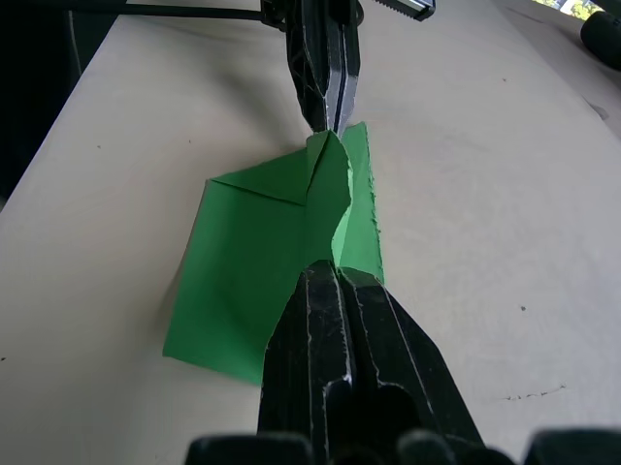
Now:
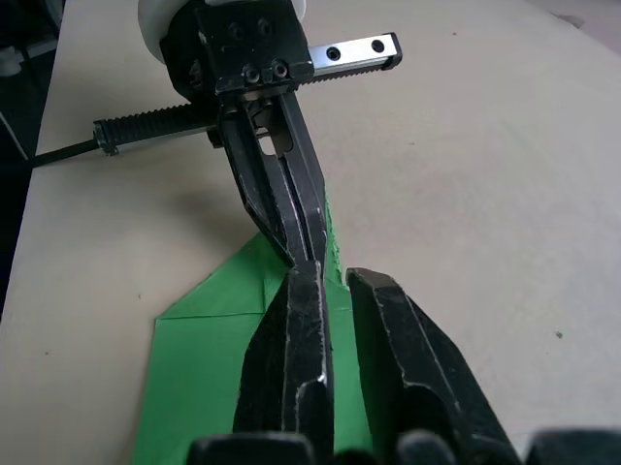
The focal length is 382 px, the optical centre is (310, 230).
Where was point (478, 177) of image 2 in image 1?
[493, 182]
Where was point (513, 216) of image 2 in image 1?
[512, 220]
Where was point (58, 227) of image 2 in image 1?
[131, 64]
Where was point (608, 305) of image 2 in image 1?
[566, 306]
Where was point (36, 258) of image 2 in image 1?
[105, 77]
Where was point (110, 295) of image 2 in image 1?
[164, 130]
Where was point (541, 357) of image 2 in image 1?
[505, 317]
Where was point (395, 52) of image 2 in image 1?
moved
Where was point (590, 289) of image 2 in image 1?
[555, 290]
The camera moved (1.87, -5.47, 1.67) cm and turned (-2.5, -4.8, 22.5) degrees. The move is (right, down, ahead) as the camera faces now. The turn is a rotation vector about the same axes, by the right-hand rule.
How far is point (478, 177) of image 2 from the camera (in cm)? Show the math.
Same point in image 1: (493, 182)
Lens distortion: small
With the camera's turn undone = (493, 182) rotated by (2.5, 4.8, -22.5) degrees = (497, 86)
Parallax in y = 86 − 177 = -91 px
Pixels from centre = 86 − 230 = -144 px
Depth = (focal length × move down − pixels from centre × move ahead) ÷ parallax = (382 × (-5.47) − (-144) × 1.67) ÷ (-91) = (-2089.54 − (-240.48)) ÷ (-91) = -1849.06 ÷ (-91) = 20.3 cm
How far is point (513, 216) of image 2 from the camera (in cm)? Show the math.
Same point in image 1: (512, 220)
Lens distortion: small
With the camera's turn undone = (512, 220) rotated by (2.5, 4.8, -22.5) degrees = (532, 116)
Parallax in y = 116 − 216 = -100 px
Pixels from centre = 116 − 230 = -114 px
Depth = (focal length × move down − pixels from centre × move ahead) ÷ parallax = (382 × (-5.47) − (-114) × 1.67) ÷ (-100) = (-2089.54 − (-190.38)) ÷ (-100) = -1899.16 ÷ (-100) = 19.0 cm
